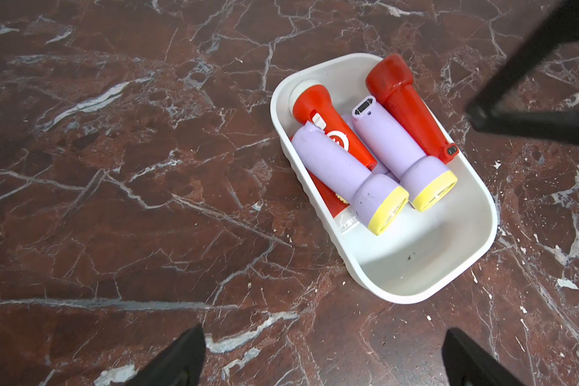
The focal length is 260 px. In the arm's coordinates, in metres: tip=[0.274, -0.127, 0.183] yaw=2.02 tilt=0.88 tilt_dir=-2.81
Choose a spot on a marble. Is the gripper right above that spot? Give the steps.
Marble: at (141, 225)
Where the gripper would land: (296, 323)
Offset right in the image ~ -0.165 m
Offset up in the image ~ 0.087 m
Image right, in the arm's axes = (cos(yaw), sin(yaw)) = (cos(2.02), sin(2.02)) = (-0.434, 0.901)
Image up, in the arm's axes = (-sin(yaw), cos(yaw)) = (-0.901, -0.434)
Move = offset right * image right + offset up * image up = -0.165 * (-0.434, 0.901) + 0.087 * (-0.901, -0.434) = (-0.007, -0.186) m
Goal = tip + move = (0.274, -0.127) + (-0.007, -0.186) = (0.267, -0.313) m
Distance to move = sqrt((-0.007)**2 + (-0.186)**2) = 0.186 m
Lined up (within 0.02 m)? 0.186 >= 0.02, so no
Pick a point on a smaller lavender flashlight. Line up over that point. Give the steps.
Smaller lavender flashlight: at (374, 193)
Where the gripper would land: (296, 323)
Offset right in the image ~ 0.054 m
Offset up in the image ~ 0.094 m
Image right, in the arm's axes = (cos(yaw), sin(yaw)) = (cos(2.02), sin(2.02)) = (-0.434, 0.901)
Image up, in the arm's axes = (-sin(yaw), cos(yaw)) = (-0.901, -0.434)
Move = offset right * image right + offset up * image up = 0.054 * (-0.434, 0.901) + 0.094 * (-0.901, -0.434) = (-0.108, 0.008) m
Goal = tip + move = (0.274, -0.127) + (-0.108, 0.008) = (0.166, -0.119) m
Distance to move = sqrt((-0.108)**2 + 0.008**2) = 0.108 m
Lined up to begin with (within 0.02 m)? 0.108 >= 0.02, so no
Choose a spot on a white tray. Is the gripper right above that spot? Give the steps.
White tray: at (404, 263)
Where the gripper would land: (296, 323)
Offset right in the image ~ 0.119 m
Offset up in the image ~ 0.057 m
Image right, in the arm's axes = (cos(yaw), sin(yaw)) = (cos(2.02), sin(2.02)) = (-0.434, 0.901)
Image up, in the arm's axes = (-sin(yaw), cos(yaw)) = (-0.901, -0.434)
Move = offset right * image right + offset up * image up = 0.119 * (-0.434, 0.901) + 0.057 * (-0.901, -0.434) = (-0.103, 0.082) m
Goal = tip + move = (0.274, -0.127) + (-0.103, 0.082) = (0.171, -0.045) m
Distance to move = sqrt((-0.103)**2 + 0.082**2) = 0.132 m
Lined up (within 0.02 m)? 0.132 >= 0.02, so no
